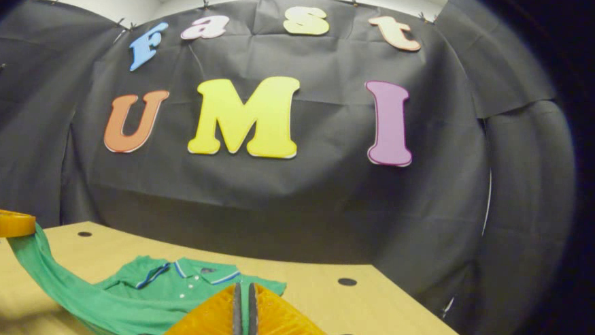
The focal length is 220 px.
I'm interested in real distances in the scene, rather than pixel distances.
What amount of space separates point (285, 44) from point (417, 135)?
60.4cm

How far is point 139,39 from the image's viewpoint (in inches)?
30.52

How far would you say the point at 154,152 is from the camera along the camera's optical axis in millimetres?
623

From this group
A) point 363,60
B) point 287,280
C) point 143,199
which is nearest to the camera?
point 287,280

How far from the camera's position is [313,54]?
71.9 cm

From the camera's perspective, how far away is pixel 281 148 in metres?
0.635

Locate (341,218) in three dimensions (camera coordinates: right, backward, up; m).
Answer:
(0.135, -0.626, -0.168)

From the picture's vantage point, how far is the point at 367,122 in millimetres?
640

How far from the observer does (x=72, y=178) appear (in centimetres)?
56.2

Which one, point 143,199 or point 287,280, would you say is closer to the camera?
point 287,280

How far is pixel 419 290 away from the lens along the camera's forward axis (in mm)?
555

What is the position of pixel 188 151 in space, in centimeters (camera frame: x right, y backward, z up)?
(-34.1, -62.9, 6.5)

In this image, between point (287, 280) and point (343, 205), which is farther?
point (343, 205)

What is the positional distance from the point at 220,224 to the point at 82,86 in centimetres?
108.7

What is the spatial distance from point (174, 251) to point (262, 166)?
0.407 m

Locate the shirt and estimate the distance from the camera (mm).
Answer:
(138, 293), 267 mm

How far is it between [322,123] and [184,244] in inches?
24.54

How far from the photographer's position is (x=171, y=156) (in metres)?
0.623

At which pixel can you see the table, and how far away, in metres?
[390, 320], 0.313 metres
